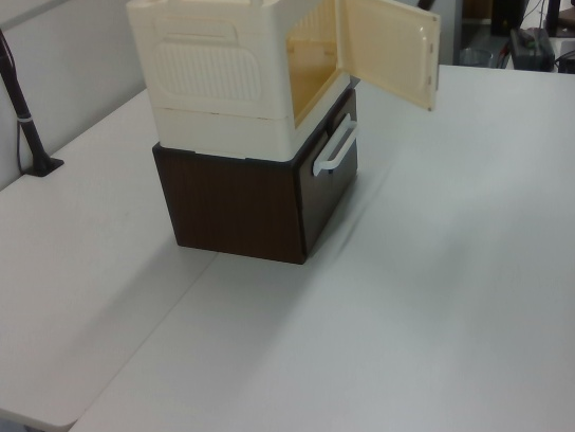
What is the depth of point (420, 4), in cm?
110.0
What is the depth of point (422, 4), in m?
1.097
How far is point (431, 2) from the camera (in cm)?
109.7
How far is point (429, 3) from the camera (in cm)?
109.5
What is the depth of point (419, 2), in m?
1.099
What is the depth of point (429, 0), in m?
1.093
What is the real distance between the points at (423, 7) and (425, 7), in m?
0.005
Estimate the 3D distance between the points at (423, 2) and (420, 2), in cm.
0.5
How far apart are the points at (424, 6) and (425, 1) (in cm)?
0.9
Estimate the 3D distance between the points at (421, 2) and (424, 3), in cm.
0.6
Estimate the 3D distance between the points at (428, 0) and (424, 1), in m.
0.007
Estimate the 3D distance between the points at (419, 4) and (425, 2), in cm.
1.8
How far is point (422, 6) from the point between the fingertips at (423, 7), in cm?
0.7
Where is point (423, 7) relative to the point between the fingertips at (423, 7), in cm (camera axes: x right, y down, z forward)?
-0.1, 0.2, -0.7
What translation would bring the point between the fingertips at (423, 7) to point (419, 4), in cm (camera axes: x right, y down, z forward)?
-0.8, -0.4, -0.5
